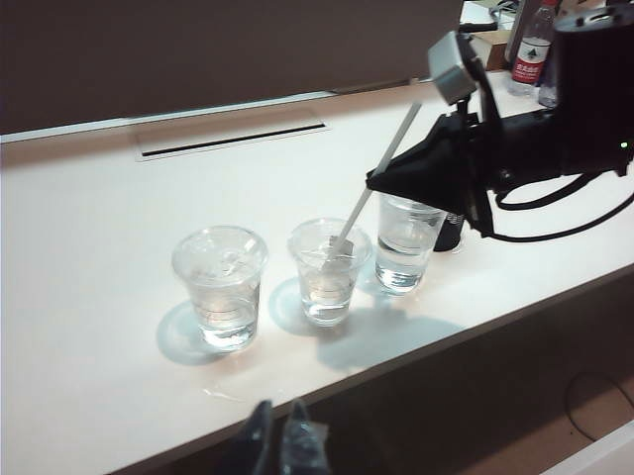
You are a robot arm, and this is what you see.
Which one's nearer, the spot at pixel 467,185 or the spot at pixel 88,295? -> spot at pixel 467,185
So which is further, the spot at pixel 176,291 or the spot at pixel 464,110? -> spot at pixel 176,291
Compute the depth of the spot at pixel 200,70 in camera coordinates. (in millimeters) Leave out the unit. -> 916
Determine whether the spot at pixel 155,296 is positioned farther from the camera than the spot at pixel 48,17. (yes/no) -> no
Roughly how far is the spot at pixel 467,185 from the spot at pixel 88,295 in the actual scene (millimeters)? Leave out the unit. -> 481
